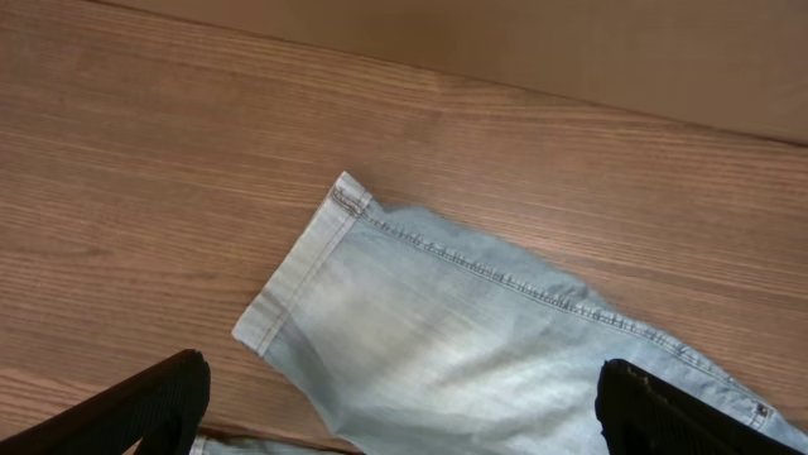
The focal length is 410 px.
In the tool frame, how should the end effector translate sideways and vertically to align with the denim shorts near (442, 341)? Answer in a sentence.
Shift 1.4 inches to the right and 7.5 inches down.
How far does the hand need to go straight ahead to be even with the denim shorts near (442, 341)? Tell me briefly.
8.9 inches more.
